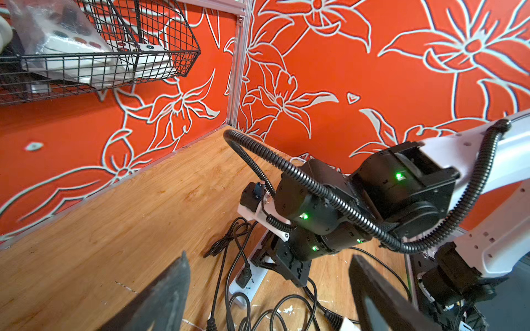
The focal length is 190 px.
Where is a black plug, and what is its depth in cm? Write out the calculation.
Location: (243, 277)
Endpoints: (239, 285), (250, 268)
Span in the image = √((250 − 239)² + (285 − 268)²) = 20 px
Physical span ≈ 3.6 cm
Distance from the camera = focal length × physical span ÷ span in the image = 190 × 3.6 ÷ 20 = 34.2 cm
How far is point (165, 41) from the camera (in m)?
0.44
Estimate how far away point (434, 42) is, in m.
0.48
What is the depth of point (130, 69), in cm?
25.8
